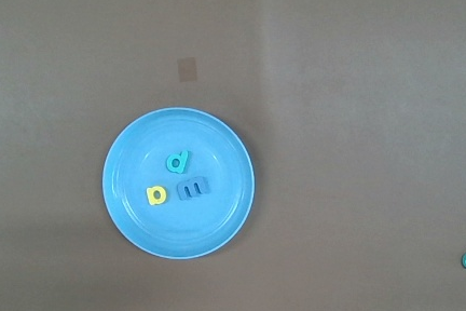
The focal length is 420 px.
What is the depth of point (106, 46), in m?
0.55
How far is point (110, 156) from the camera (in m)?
0.54
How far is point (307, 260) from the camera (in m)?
0.58
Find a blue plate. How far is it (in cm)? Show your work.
Position in the image: (178, 173)
Endpoints: (103, 183), (254, 183)
Apparent span = 254 - 103 = 151 px
Physical span ≈ 19.9 cm
Distance = focal length * physical span / apparent span = 420 * 19.9 / 151 = 55.4 cm
